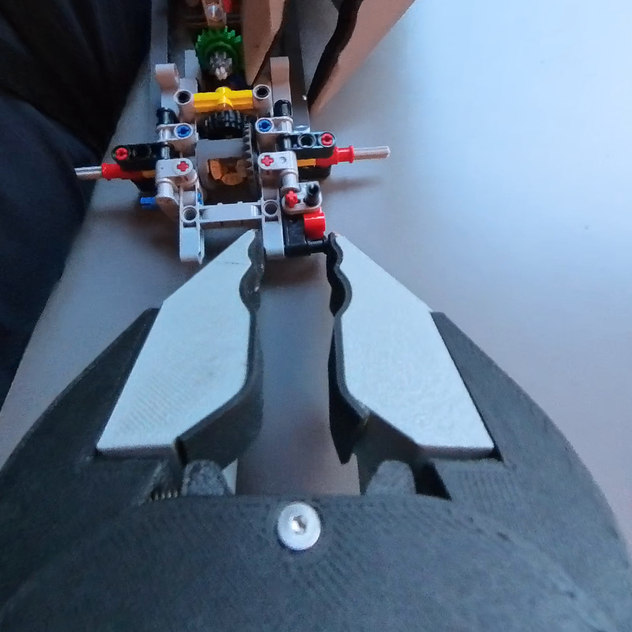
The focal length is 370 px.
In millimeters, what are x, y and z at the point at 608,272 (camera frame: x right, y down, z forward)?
(119, -20, 157)

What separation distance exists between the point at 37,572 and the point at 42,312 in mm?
132

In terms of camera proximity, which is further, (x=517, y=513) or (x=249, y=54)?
(x=249, y=54)

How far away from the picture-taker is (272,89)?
0.483 feet

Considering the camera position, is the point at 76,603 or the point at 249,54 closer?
the point at 76,603

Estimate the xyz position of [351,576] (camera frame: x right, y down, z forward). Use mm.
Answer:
(4, 31, 50)

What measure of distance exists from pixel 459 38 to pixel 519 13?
0.04 meters

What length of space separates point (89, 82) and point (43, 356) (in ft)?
0.37

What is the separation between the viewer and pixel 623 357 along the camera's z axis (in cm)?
15.3

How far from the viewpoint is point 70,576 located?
48mm

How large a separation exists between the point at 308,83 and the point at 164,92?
2.70 inches

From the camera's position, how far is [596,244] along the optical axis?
15.9 cm

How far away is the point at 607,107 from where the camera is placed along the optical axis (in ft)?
0.55

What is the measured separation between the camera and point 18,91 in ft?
0.34

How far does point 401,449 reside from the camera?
69mm

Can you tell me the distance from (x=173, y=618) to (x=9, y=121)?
0.14 metres

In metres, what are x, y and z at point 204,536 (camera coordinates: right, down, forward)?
(-0.015, 0.028, 0.052)

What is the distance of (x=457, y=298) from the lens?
0.15m

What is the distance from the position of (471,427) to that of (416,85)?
167 mm

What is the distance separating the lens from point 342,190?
0.528ft
